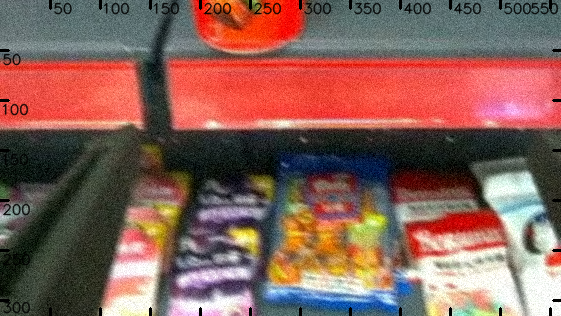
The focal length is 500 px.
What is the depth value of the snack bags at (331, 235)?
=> 64.9 cm
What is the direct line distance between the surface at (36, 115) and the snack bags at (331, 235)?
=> 42.1 cm
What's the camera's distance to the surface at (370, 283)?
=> 60.6 cm
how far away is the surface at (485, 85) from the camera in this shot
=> 28.2 cm
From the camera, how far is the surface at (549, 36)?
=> 28.9 cm
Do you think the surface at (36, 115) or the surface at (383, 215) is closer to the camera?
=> the surface at (36, 115)
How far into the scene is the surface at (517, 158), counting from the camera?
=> 72.5 cm
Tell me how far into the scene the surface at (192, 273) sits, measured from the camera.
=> 64.3 cm
